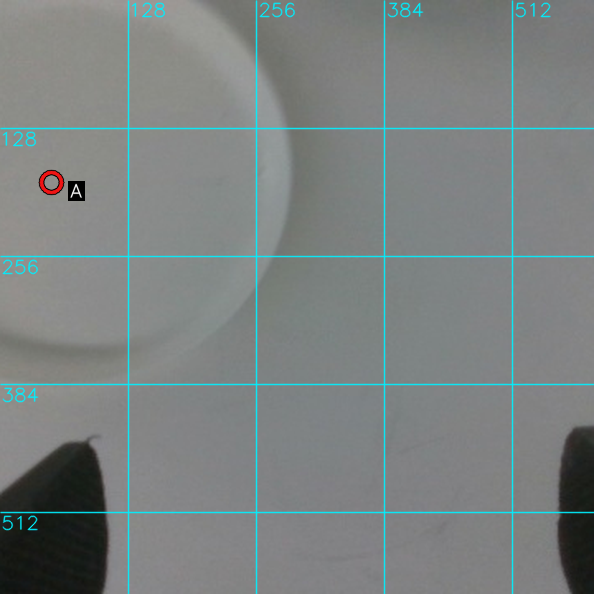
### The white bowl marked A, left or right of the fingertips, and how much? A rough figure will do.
11 cm left.

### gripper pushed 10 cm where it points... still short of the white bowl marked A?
Yes.

